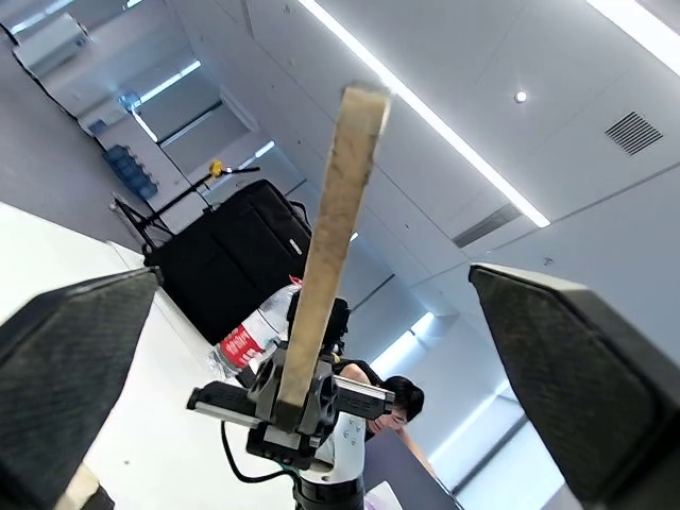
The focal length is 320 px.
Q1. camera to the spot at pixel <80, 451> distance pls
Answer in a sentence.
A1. The range from the camera to the spot at pixel <80, 451> is 6.3 centimetres.

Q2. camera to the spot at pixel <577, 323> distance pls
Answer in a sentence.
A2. The range from the camera to the spot at pixel <577, 323> is 5.7 centimetres.

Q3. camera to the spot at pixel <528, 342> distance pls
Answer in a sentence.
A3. The range from the camera to the spot at pixel <528, 342> is 6.8 centimetres.

